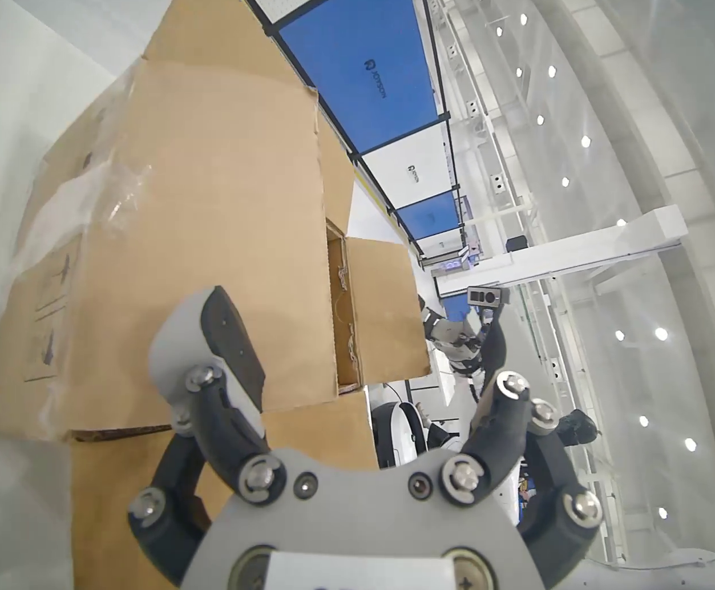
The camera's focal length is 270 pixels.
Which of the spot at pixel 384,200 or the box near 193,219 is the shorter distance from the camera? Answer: That would be the box near 193,219.
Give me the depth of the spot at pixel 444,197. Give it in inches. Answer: Maybe 163.9 inches.
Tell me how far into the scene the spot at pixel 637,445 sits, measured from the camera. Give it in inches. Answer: Looks like 247.3 inches.
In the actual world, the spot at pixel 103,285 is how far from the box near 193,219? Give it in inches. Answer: Roughly 2.5 inches in a straight line.
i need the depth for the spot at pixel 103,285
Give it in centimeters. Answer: I'd say 13.0 centimeters.
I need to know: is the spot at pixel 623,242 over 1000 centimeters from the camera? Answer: No
